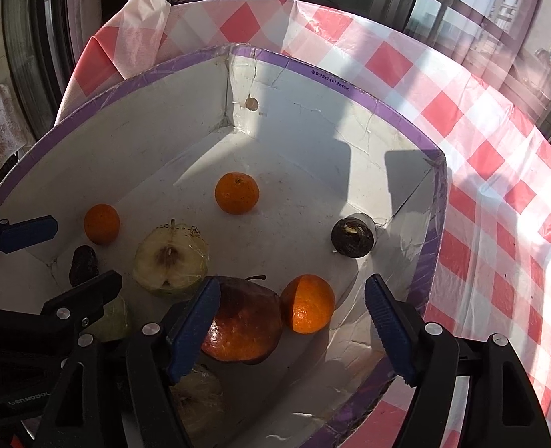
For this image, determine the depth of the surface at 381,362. 0.082 meters
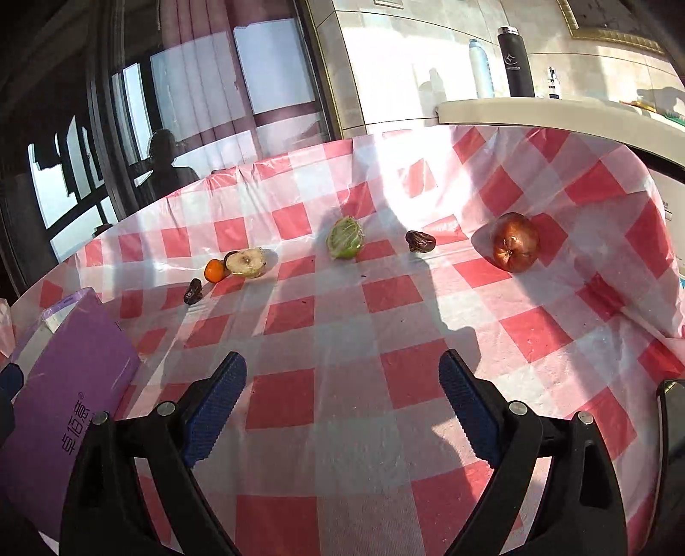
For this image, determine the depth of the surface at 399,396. 0.176 meters
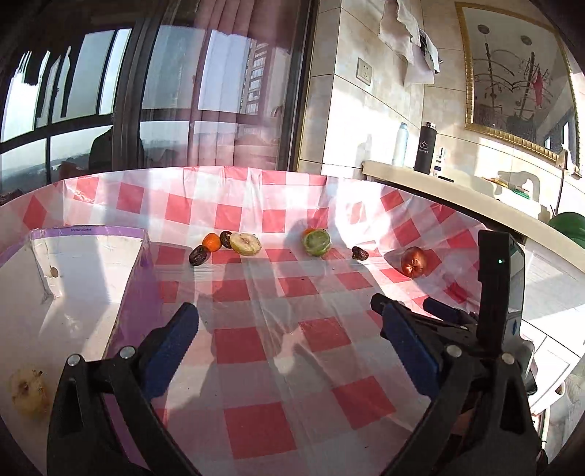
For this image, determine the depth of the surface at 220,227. 0.470 meters
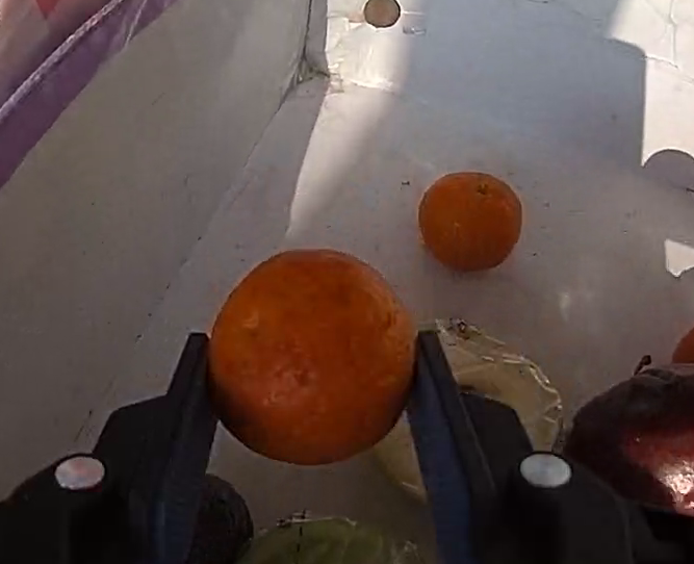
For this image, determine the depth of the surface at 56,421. 0.185 meters
